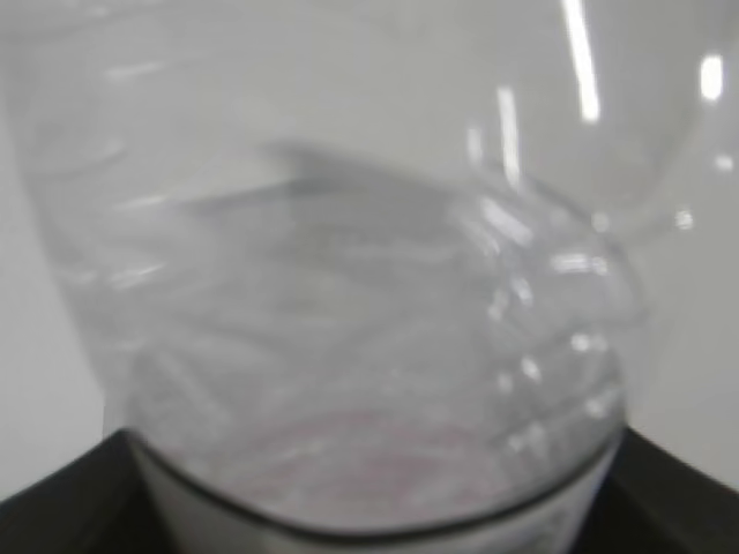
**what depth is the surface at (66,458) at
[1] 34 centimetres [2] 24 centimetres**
[2]

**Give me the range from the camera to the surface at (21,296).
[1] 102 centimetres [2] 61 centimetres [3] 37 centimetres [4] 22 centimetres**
[4]

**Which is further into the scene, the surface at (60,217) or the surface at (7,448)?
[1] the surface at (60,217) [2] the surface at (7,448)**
[1]

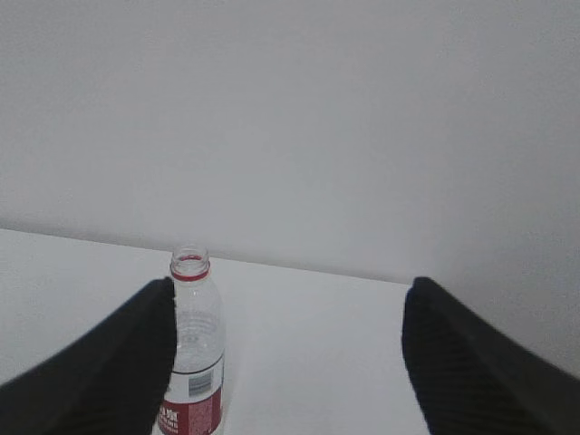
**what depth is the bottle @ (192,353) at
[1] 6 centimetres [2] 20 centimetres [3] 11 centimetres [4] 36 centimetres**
[4]

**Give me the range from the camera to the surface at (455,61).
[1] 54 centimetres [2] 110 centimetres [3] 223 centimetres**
[1]

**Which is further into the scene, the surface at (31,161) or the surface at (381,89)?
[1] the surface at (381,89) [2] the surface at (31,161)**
[2]

